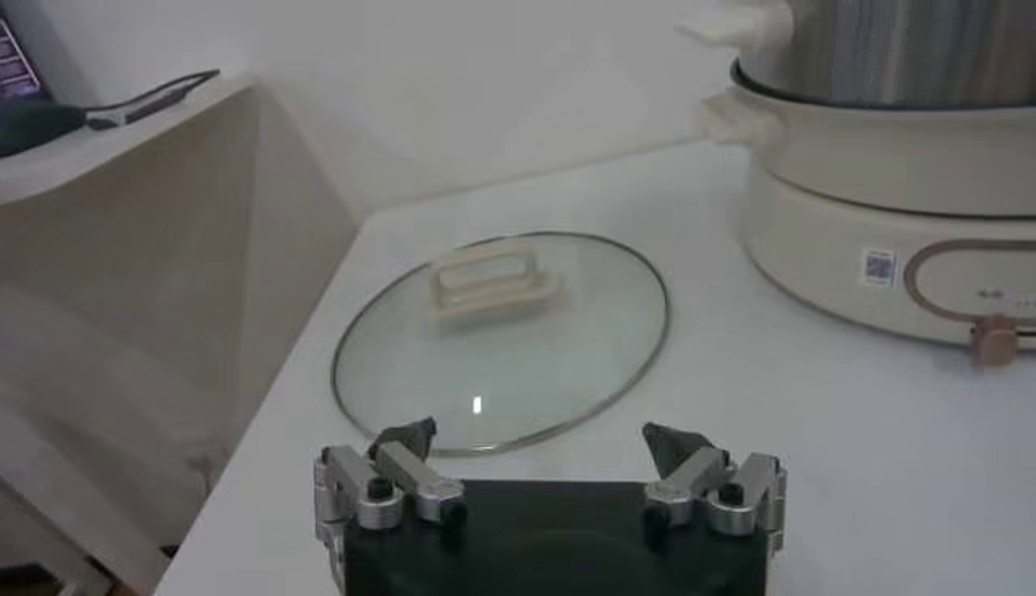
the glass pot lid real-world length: 275 millimeters.
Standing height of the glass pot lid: 58 millimeters.
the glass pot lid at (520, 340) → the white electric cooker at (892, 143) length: 268 millimeters.
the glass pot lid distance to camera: 421 millimeters.
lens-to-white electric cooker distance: 272 millimeters.
